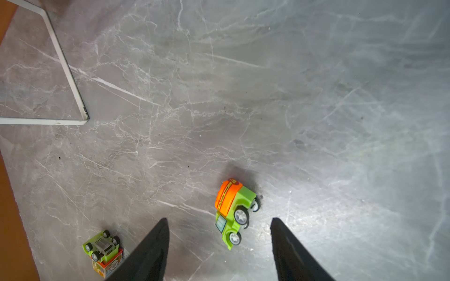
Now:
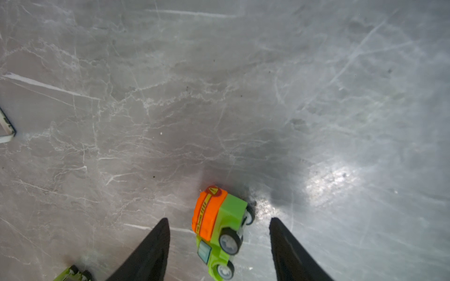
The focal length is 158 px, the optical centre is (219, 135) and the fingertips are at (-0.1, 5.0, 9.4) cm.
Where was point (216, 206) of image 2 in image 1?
[234, 191]
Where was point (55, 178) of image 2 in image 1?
[110, 157]
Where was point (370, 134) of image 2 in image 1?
[347, 158]
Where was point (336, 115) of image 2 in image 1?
[325, 141]
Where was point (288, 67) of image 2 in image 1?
[295, 105]
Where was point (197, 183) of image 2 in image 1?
[220, 176]
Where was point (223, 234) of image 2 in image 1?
[238, 209]
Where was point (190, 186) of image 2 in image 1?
[214, 177]
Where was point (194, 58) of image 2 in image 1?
[232, 89]
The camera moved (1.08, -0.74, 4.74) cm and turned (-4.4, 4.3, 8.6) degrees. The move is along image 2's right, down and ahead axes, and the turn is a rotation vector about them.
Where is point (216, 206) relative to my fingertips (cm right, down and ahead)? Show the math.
In image 1: (234, 191)
Lens distortion: small
With the camera's turn undone = (234, 191) rotated by (4.4, -4.3, -8.6) degrees = (229, 176)
Parallax in y = 176 - 206 = -30 px
Pixels from centre = 176 - 135 = 41 px
Depth = (focal length * move down - pixels from centre * move ahead) / parallax = (158 * (-0.74) - 41 * 4.74) / (-30) = (-116.92 - 194.34) / (-30) = -311.26 / (-30) = 10.4 cm
Right of the camera ≈ -0.2 cm
Down from the camera ≈ 4.4 cm
From the fingertips = (right, down, depth) - fingertips = (-0.2, 4.4, 10.4) - (-0.1, 5.0, 9.4) = (-0.1, -0.6, 1.0) cm
Between the fingers? maybe
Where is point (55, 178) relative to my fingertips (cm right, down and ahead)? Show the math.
In image 1: (110, 157)
Lens distortion: small
With the camera's turn undone = (110, 157) rotated by (4.4, -4.3, -8.6) degrees = (97, 163)
Parallax in x = 97 - 55 = 42 px
Pixels from centre = 97 - 219 = -122 px
Depth = (focal length * move right - pixels from centre * move ahead) / parallax = (158 * 1.08 - (-122) * 4.74) / 42 = (170.64 - (-578.28)) / 42 = 748.92 / 42 = 17.8 cm
Right of the camera ≈ -18.5 cm
Down from the camera ≈ 4.5 cm
From the fingertips = (right, down, depth) - fingertips = (-18.5, 4.5, 17.8) - (-0.1, 5.0, 9.4) = (-18.4, -0.5, 8.4) cm
Between the fingers? no
